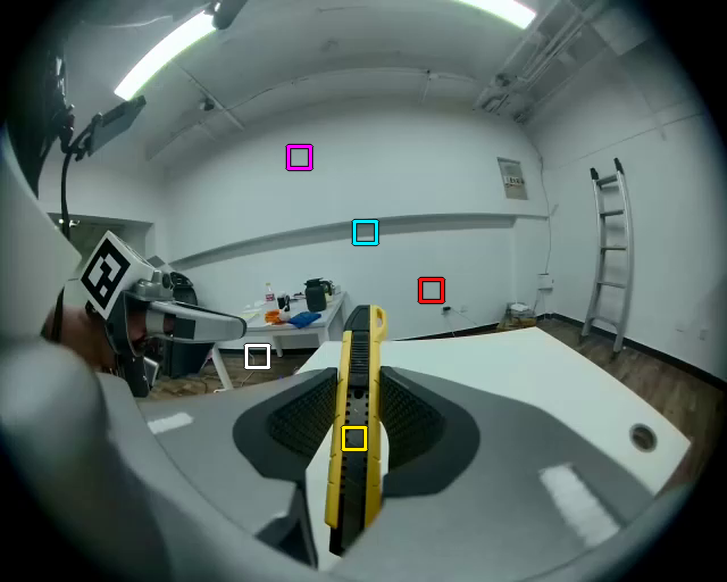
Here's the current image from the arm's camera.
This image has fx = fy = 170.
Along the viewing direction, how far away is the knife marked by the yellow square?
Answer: 0.09 metres
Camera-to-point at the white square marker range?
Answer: 1.98 metres
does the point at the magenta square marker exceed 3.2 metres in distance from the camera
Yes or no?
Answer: no
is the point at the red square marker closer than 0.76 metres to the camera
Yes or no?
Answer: no
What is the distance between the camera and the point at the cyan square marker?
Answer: 1.80 metres
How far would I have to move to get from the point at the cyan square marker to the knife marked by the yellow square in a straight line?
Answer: 1.85 metres
